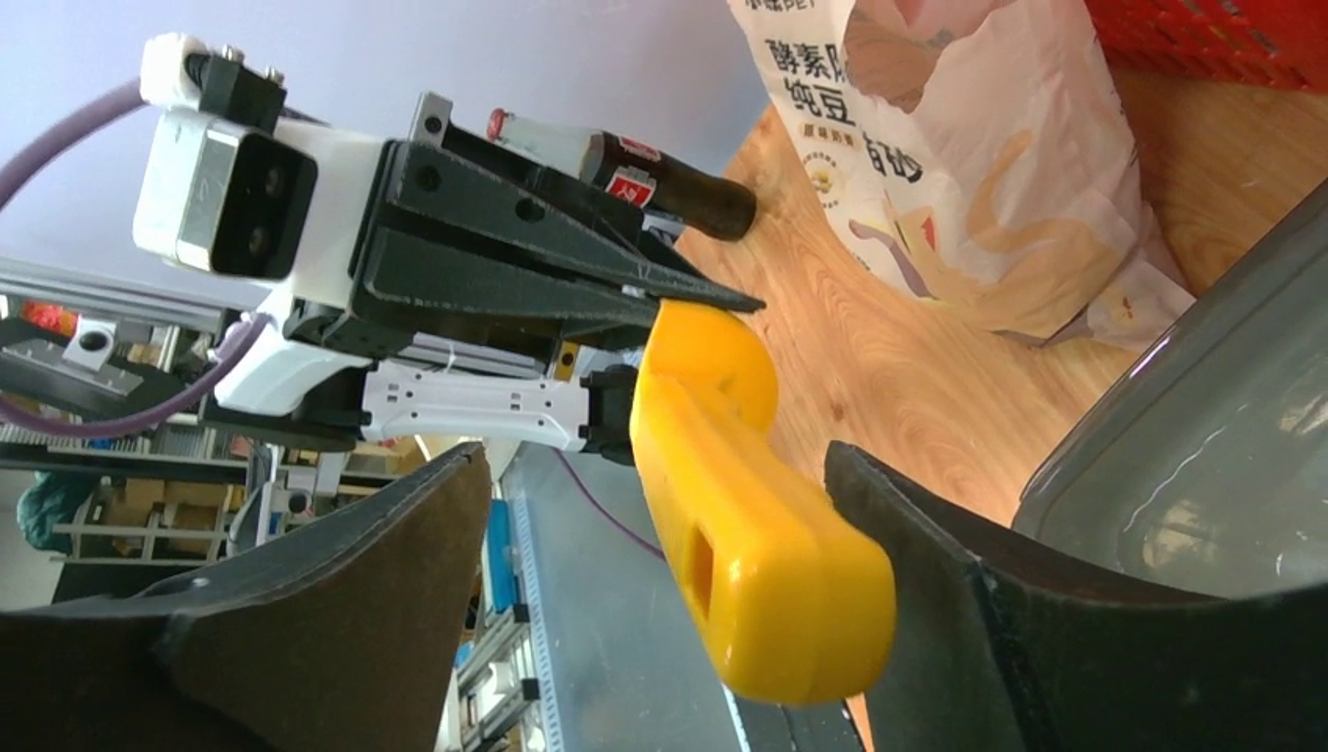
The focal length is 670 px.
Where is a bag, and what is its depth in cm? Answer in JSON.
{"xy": [948, 102], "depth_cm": 28.2}
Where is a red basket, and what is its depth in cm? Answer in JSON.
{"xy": [1228, 39], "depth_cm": 30.4}
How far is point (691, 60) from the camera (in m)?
0.734
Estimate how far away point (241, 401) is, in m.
0.486
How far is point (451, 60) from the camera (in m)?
0.674
